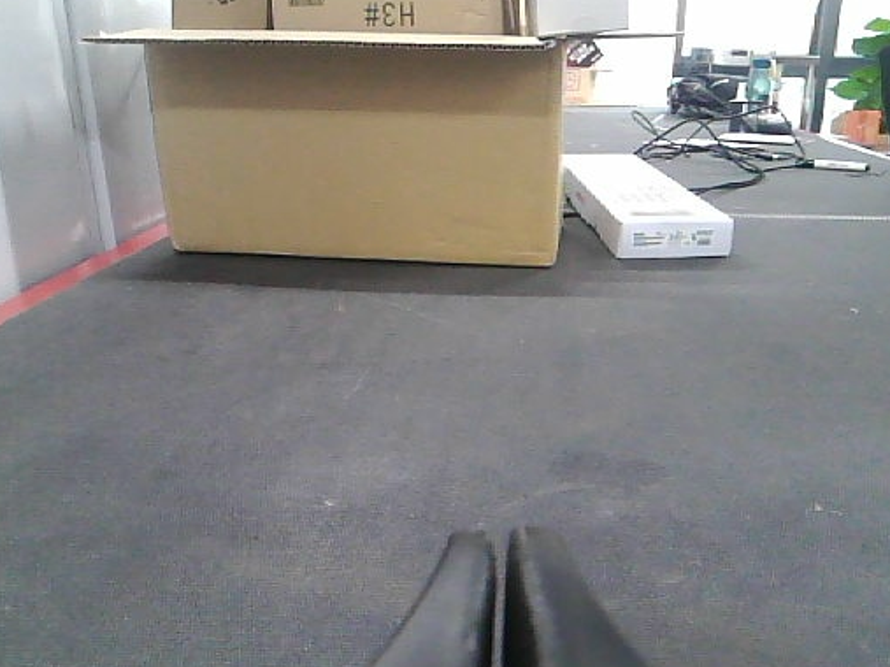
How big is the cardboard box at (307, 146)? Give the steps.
Actual size: about 45.1 cm
Edge pixels: (157, 144), (560, 150)
Size in pixels = sqrt((560 - 157)^2 + (150 - 144)^2) = 403 px
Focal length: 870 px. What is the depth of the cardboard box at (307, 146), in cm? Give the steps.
Distance = focal length * actual size / size in pixels = 870 * 45.1 / 403 = 97.4 cm
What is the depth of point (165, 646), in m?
0.38
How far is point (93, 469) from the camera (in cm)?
53.2
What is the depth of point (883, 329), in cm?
79.5
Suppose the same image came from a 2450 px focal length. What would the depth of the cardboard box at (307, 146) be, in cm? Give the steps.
Distance = focal length * actual size / size in pixels = 2450 * 45.1 / 403 = 274.2 cm
